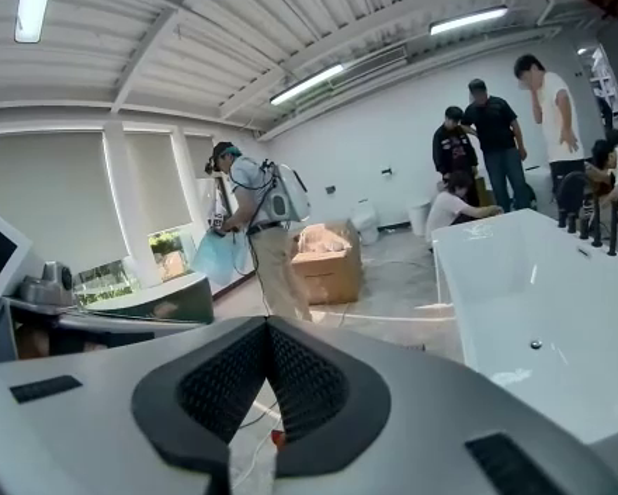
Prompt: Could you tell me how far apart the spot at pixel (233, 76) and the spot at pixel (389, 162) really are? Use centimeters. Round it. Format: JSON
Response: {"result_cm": 296}

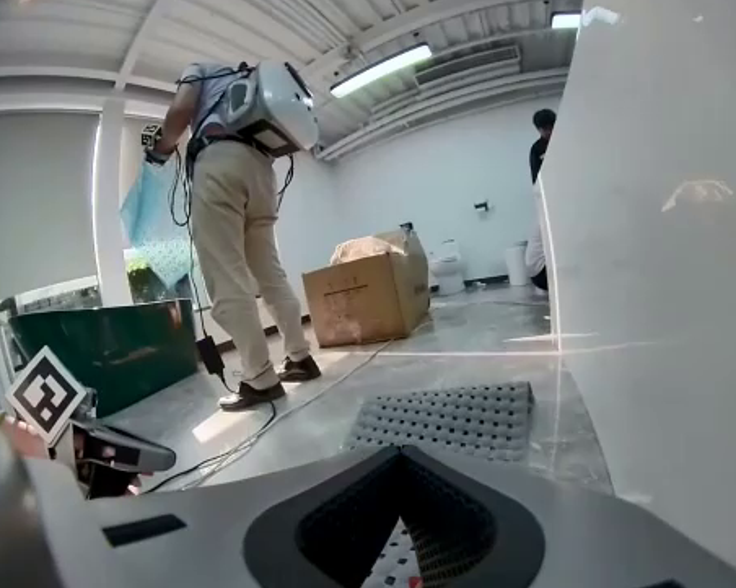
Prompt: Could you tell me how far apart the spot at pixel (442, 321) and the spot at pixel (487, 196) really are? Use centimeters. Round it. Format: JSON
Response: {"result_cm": 246}

